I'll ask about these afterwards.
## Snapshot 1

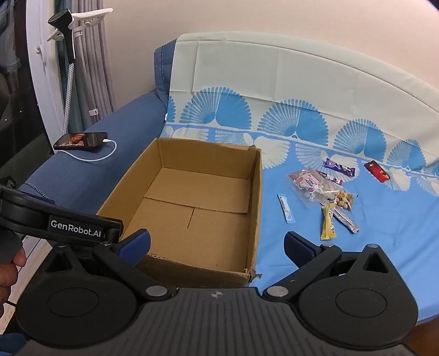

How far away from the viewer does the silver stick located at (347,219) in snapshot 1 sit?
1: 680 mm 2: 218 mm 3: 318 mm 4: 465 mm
4
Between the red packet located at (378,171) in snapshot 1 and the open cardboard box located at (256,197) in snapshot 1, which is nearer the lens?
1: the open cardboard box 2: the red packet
1
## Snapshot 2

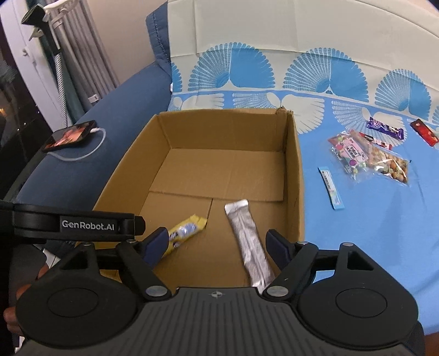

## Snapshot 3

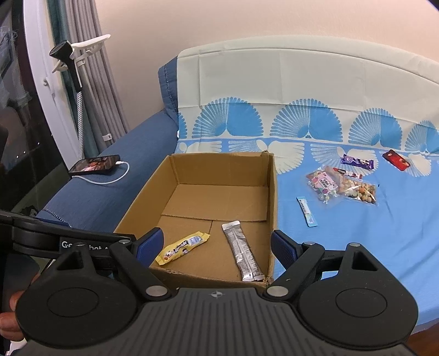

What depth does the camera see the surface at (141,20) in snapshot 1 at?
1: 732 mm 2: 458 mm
1
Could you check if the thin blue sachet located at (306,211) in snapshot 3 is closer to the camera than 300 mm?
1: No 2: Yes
1
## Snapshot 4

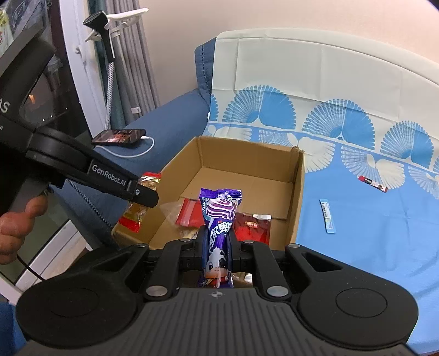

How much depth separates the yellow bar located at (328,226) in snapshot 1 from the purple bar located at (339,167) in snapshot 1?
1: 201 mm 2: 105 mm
1
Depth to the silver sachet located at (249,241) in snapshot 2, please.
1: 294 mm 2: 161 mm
1
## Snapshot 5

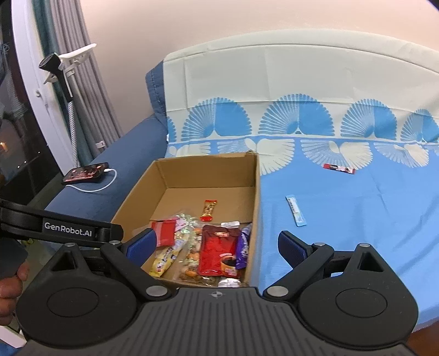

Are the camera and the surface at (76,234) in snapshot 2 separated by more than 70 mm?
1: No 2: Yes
2
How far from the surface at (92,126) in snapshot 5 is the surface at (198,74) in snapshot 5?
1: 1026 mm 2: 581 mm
2
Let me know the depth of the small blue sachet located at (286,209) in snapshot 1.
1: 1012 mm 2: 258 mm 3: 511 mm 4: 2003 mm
3
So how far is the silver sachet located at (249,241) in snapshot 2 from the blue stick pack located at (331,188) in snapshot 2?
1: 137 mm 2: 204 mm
2
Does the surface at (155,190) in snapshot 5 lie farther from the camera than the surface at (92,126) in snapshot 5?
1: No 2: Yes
1
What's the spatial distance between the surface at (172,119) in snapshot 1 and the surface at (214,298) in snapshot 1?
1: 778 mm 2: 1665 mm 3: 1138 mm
1
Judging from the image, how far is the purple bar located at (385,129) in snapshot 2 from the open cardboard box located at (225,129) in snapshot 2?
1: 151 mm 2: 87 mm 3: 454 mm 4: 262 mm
3
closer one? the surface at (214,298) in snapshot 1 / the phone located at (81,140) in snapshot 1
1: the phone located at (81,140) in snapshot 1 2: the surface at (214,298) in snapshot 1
2
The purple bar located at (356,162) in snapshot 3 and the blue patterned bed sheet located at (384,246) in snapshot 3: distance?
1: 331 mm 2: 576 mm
1
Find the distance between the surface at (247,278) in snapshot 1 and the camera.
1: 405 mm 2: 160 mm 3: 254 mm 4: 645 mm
3
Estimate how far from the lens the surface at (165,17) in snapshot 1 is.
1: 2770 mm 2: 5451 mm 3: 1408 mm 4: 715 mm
4
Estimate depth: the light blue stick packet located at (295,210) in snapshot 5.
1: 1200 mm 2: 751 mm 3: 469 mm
3
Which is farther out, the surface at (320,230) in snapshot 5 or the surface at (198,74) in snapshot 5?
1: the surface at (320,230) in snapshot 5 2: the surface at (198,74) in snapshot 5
2
